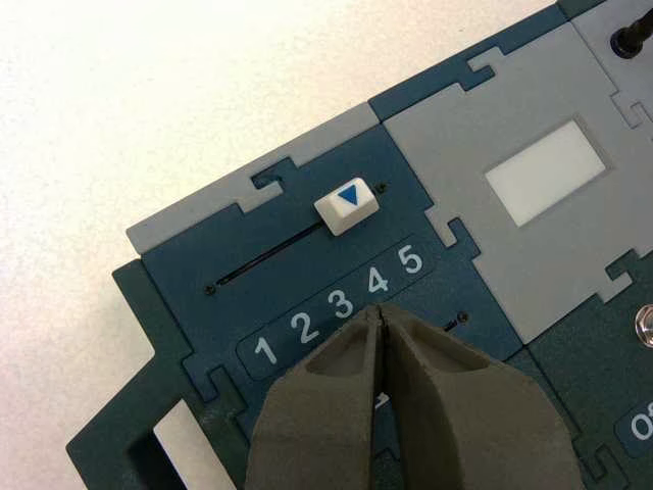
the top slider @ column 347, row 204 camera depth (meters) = 0.145
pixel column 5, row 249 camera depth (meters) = 0.232
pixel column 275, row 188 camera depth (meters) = 0.159
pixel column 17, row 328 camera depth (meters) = 0.226
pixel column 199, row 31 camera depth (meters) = 0.261
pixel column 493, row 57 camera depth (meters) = 0.177
